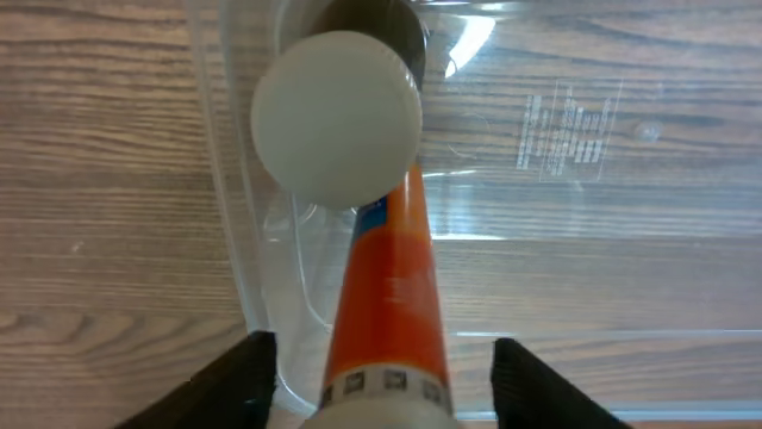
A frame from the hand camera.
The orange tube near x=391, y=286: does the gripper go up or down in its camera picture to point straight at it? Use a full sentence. Per the wrist feed, pointing the jaws at the orange tube near x=391, y=286 needs a move up.
